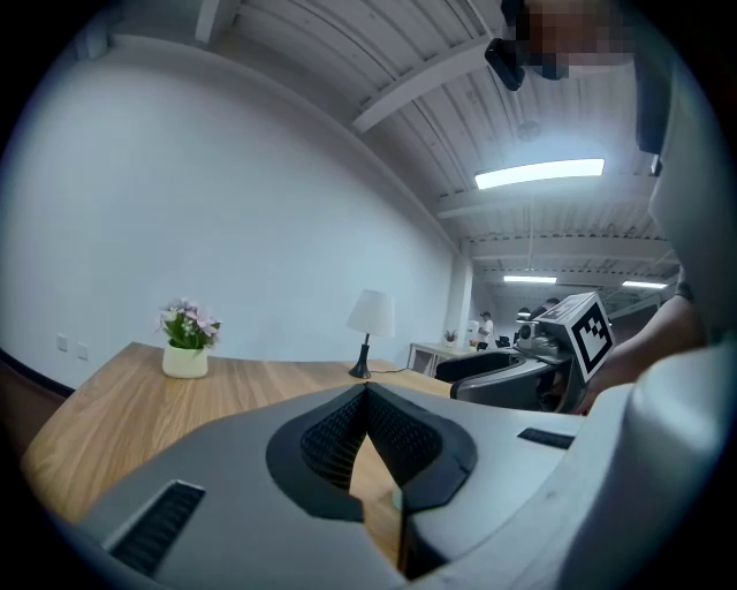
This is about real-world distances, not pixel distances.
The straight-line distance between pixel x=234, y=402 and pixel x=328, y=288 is one hundred eleven centimetres.
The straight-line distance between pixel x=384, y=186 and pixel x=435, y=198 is ninety-seven centimetres.
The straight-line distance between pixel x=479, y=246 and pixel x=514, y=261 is one hundred twenty-four centimetres.
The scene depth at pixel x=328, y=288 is one hundred thirty-seven centimetres.
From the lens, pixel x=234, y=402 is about twenty-nine centimetres away.
